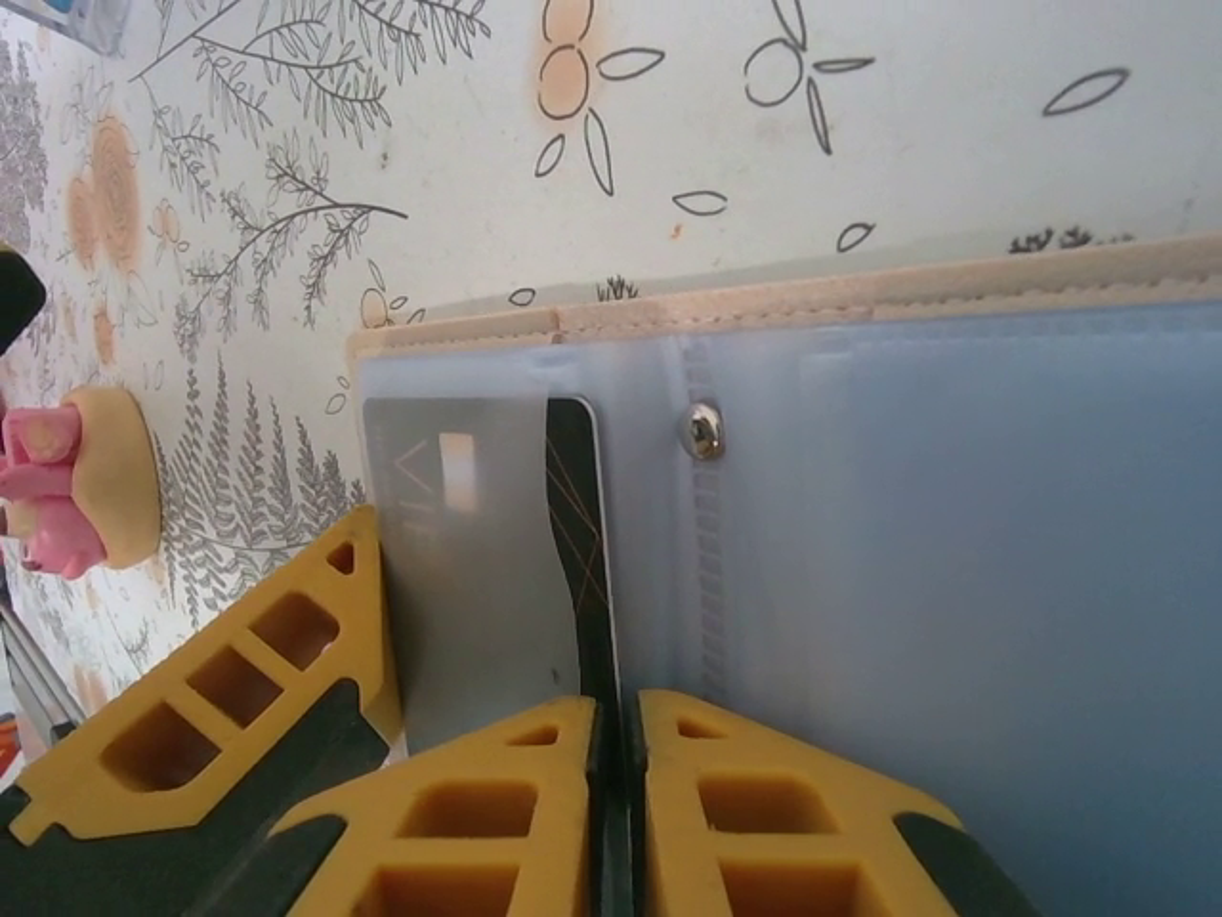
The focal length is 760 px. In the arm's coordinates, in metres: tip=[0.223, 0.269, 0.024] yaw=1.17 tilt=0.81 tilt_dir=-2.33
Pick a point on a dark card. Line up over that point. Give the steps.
Dark card: pixel (583, 554)
Going straight down, the gripper lands at: (670, 701)
Error right in the picture ~ -0.010 m
Error up in the picture ~ 0.019 m
Picture right, in the arm's axes = (cos(yaw), sin(yaw)) = (cos(1.17), sin(1.17)) = (0.390, 0.921)
Picture up, in the arm's axes = (-sin(yaw), cos(yaw)) = (-0.921, 0.390)
Move = error right * picture right + error up * picture up = -0.010 * (0.390, 0.921) + 0.019 * (-0.921, 0.390) = (-0.021, -0.002) m
Target = tip + move = (0.223, 0.269) + (-0.021, -0.002) = (0.202, 0.267) m
Length of the move = sqrt((-0.021)**2 + (-0.002)**2) = 0.021 m
Lined up already (within 0.02 m)? 0.021 >= 0.02, so no
